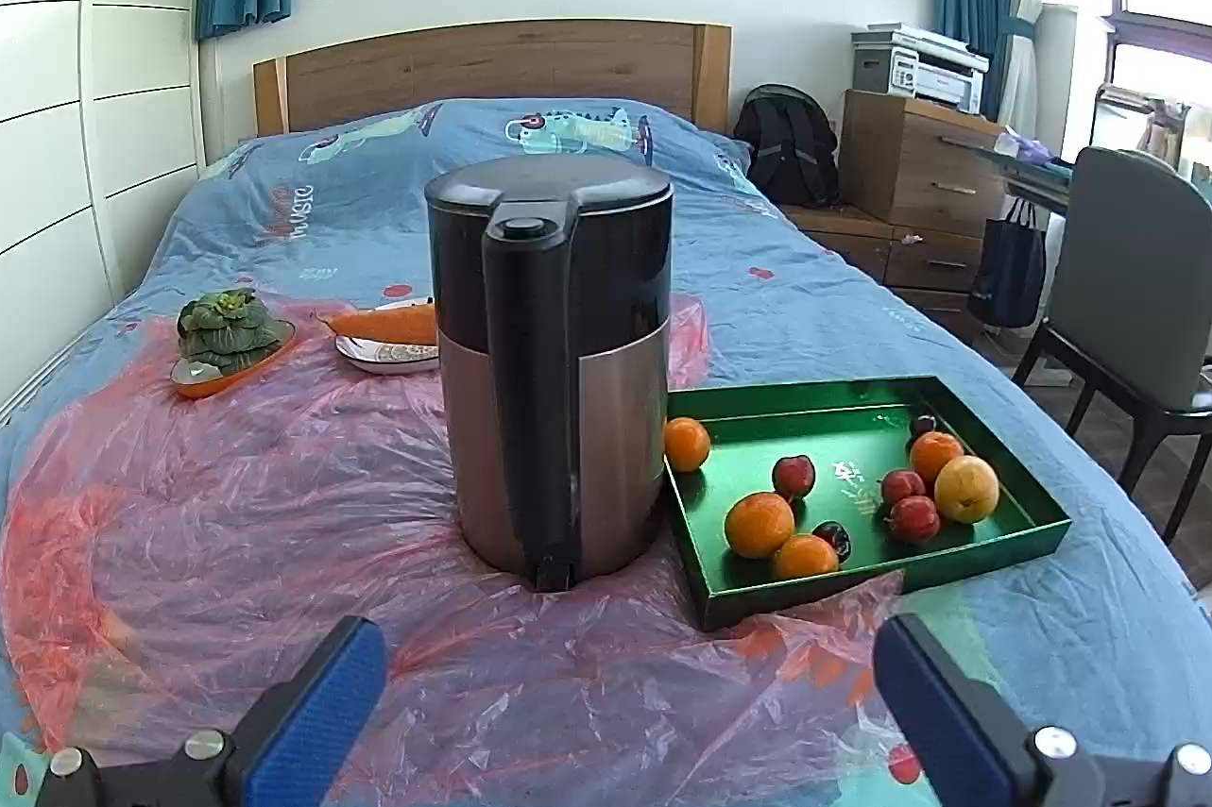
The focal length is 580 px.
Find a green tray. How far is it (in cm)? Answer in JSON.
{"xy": [847, 428], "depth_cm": 49.9}
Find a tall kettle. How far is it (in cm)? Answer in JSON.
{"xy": [549, 253], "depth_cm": 19.1}
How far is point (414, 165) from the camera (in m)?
1.11
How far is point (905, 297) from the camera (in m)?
1.74
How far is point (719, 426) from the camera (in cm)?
50.0
